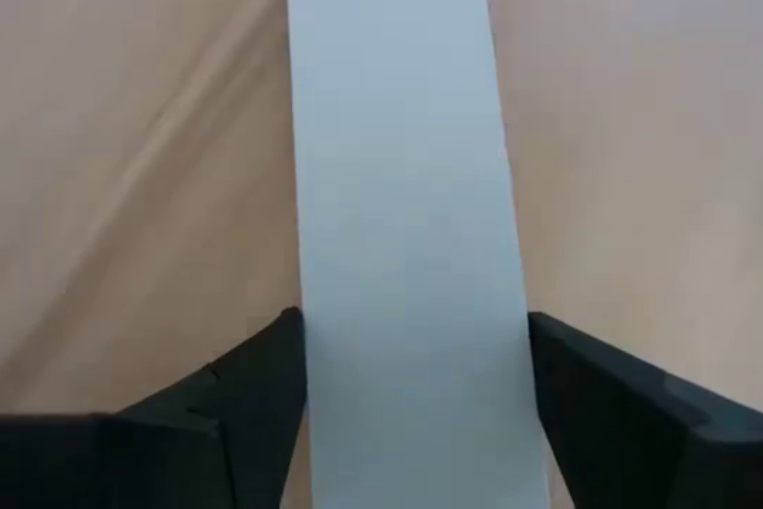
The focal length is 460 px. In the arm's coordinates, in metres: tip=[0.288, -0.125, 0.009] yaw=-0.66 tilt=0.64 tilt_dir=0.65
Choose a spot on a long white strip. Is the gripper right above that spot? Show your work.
Long white strip: pixel (427, 438)
Where the gripper would land: (405, 336)
Offset right in the picture ≈ 0.004 m
Offset up in the picture ≈ -0.023 m
Picture right, in the arm's axes = (cos(yaw), sin(yaw)) = (cos(-0.66), sin(-0.66)) = (0.790, -0.613)
Picture up, in the arm's axes = (-sin(yaw), cos(yaw)) = (0.613, 0.790)
Move = offset right * picture right + offset up * picture up = 0.004 * (0.790, -0.613) + (-0.023) * (0.613, 0.790) = (-0.011, -0.021) m
New position = tip + move = (0.288, -0.125) + (-0.011, -0.021) = (0.277, -0.146) m
Distance to move = sqrt((-0.011)^2 + (-0.021)^2) = 0.024 m
Lined up (within 0.02 m)? 0.024 >= 0.02, so no
